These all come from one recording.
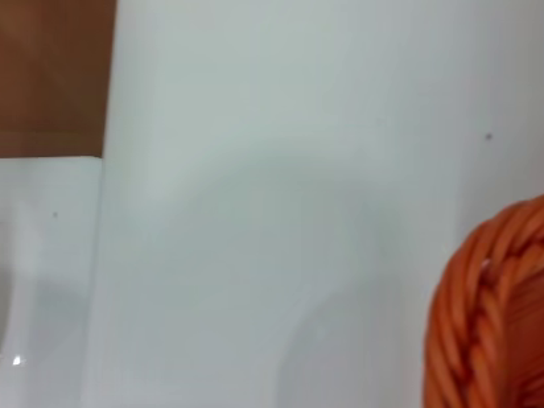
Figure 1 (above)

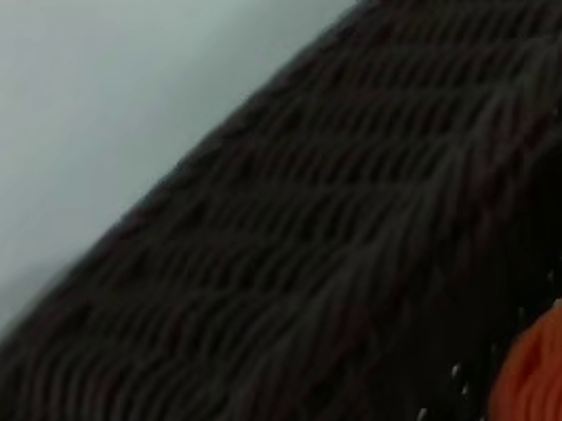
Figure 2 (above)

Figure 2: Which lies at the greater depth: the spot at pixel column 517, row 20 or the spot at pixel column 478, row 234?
The spot at pixel column 517, row 20
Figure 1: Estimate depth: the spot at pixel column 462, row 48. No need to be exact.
28 cm
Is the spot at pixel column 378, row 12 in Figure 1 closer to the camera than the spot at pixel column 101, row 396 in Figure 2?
No
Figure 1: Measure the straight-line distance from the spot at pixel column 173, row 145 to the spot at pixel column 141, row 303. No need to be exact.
6 cm
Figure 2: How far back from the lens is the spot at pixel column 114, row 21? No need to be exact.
30 cm
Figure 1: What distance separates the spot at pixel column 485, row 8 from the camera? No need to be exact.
28 cm
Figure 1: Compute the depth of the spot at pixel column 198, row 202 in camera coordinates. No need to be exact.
27 cm
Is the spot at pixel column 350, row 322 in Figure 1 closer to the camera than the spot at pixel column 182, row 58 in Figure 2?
Yes
